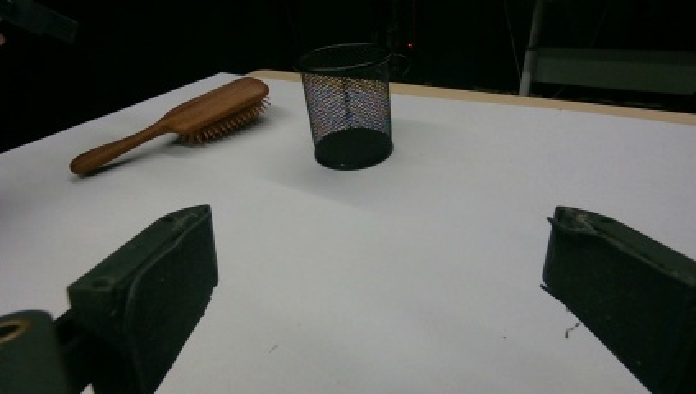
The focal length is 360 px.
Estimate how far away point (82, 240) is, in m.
0.297
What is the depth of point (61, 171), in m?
0.407
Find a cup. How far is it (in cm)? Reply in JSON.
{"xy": [350, 105], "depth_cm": 30.8}
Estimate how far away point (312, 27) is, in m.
1.637
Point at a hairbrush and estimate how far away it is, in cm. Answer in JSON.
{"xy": [189, 119], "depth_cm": 41.1}
